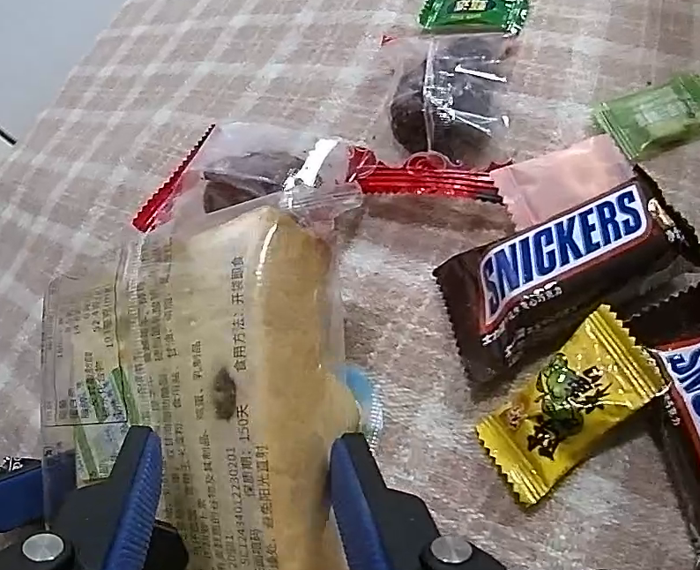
Q1. Distance, pixel (360, 323) to pixel (614, 93) in centimetres? Leave out the unit.
A1. 12.4

Q2. Distance, pixel (288, 258) to pixel (45, 226) in centimetres? Leave out the unit.
A2. 20.7

Q3. Distance, pixel (383, 135) to pixel (672, 551) in centimetres? Leave out the unit.
A3. 16.7

Q4. From where this photo was taken, how far away is pixel (672, 551) in centimetres? Leave out the unit.
A4. 10.6

Q5. Could you estimate how far pixel (45, 226) is from the camera in centimetres? Leave out the unit.
A5. 26.1

